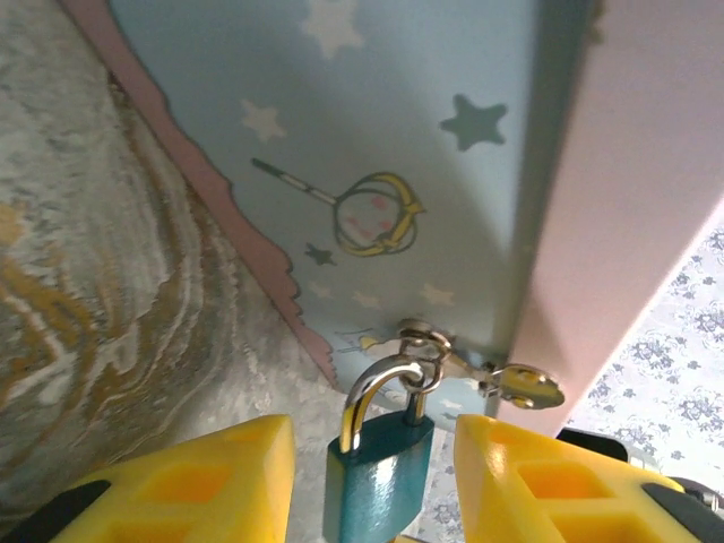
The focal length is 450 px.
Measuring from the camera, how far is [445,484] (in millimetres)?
608

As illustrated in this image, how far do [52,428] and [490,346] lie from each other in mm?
77

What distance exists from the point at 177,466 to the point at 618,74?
0.257 ft

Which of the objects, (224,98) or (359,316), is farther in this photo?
(359,316)

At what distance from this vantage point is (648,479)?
6.4 cm

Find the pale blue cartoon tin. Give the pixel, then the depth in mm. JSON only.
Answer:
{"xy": [373, 148], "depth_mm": 58}

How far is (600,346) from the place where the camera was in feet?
0.242

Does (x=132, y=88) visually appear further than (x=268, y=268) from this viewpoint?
No

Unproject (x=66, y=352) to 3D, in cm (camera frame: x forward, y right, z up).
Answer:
(6.6, -4.5, -1.2)

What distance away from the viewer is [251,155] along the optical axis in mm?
67

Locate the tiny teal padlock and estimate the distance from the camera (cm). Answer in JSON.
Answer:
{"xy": [376, 476], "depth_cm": 8.7}

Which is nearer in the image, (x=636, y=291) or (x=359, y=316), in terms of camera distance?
(x=636, y=291)

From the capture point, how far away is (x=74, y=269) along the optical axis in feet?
0.211

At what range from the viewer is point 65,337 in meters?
0.065

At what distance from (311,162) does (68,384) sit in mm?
51

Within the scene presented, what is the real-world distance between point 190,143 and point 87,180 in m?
0.016

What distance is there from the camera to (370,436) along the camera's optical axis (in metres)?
0.094

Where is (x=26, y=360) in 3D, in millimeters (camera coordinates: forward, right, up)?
(61, -47, -12)

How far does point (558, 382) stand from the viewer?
0.089m
